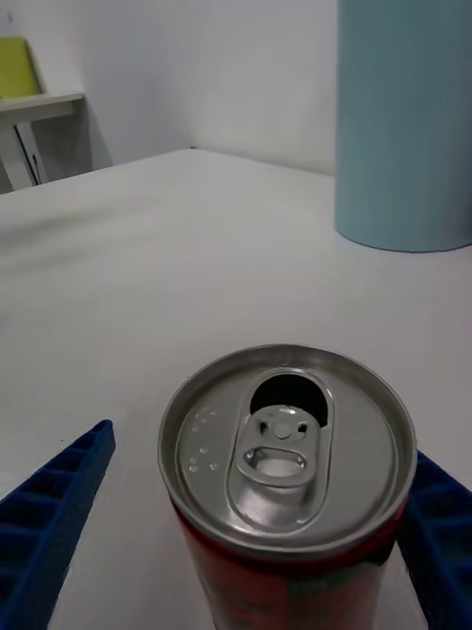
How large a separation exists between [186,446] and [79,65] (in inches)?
63.54

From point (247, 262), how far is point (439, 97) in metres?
0.20

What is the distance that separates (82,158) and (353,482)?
1.97 meters

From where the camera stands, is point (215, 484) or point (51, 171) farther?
point (51, 171)

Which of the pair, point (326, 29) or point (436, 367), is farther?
point (326, 29)

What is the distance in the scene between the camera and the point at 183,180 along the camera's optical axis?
2.154 ft

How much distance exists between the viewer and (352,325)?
0.28 metres

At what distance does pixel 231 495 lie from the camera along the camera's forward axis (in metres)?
0.07

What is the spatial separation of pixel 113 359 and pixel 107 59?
118.1 cm

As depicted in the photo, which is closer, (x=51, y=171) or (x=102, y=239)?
(x=102, y=239)

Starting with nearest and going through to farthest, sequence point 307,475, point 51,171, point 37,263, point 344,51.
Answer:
point 307,475 < point 344,51 < point 37,263 < point 51,171

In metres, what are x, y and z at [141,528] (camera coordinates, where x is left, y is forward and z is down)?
(0.041, 0.171, 0.094)

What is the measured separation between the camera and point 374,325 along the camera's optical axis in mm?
275

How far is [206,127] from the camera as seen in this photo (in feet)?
2.73

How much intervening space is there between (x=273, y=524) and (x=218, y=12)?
821mm

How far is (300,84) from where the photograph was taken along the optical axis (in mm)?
580

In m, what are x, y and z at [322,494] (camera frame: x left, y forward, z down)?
(-0.016, 0.070, 0.032)

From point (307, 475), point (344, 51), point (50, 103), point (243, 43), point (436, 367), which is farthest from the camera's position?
point (50, 103)

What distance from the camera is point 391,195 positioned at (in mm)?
339

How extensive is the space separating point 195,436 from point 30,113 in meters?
1.66

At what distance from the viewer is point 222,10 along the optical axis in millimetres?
652

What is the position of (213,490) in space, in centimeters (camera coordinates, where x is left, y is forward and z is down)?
(0.3, 7.3, 3.3)

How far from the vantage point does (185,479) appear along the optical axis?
0.246 feet
